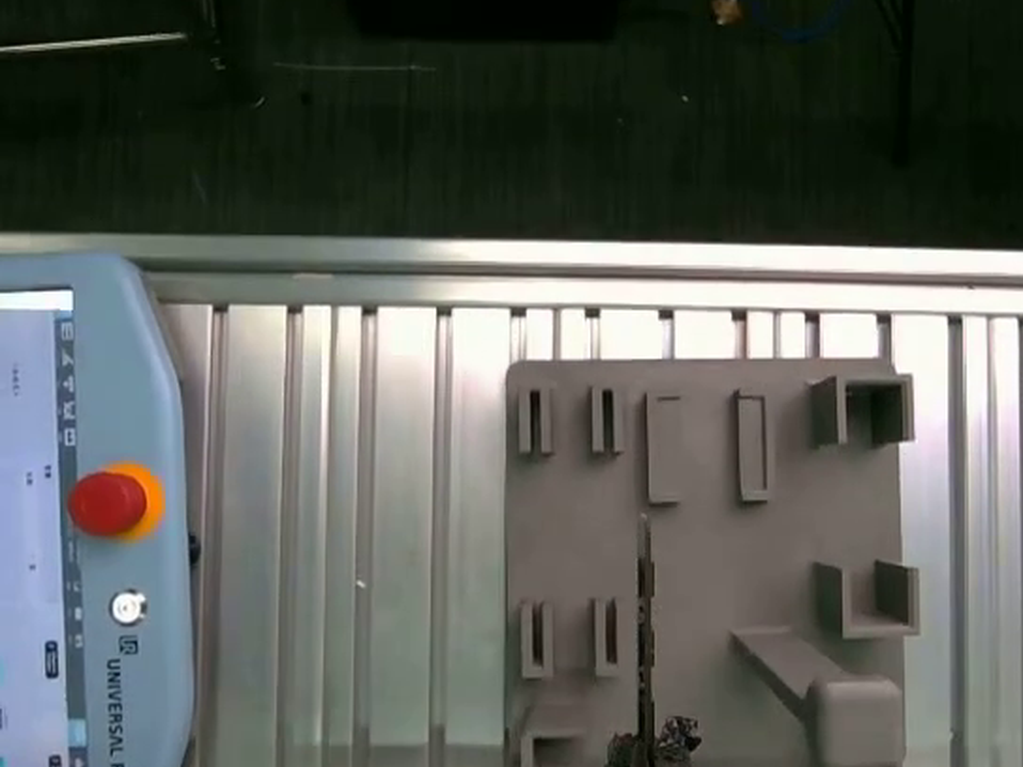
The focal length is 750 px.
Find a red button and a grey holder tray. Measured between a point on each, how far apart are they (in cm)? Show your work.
Red button: pixel (106, 506), depth ≈ 33.0 cm
Grey holder tray: pixel (758, 465), depth ≈ 38.2 cm
Gap in the image plane ≈ 30.2 cm
Depth gap = 38.2 - 33.0 = 5.2 cm
Straight-line distance = √(gap in the image plane² + depth gap²) = √(30.2² + 5.2²) = 30.6 cm
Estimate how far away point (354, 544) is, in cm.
38.9
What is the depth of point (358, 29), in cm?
117.9
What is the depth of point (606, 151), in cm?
118.2
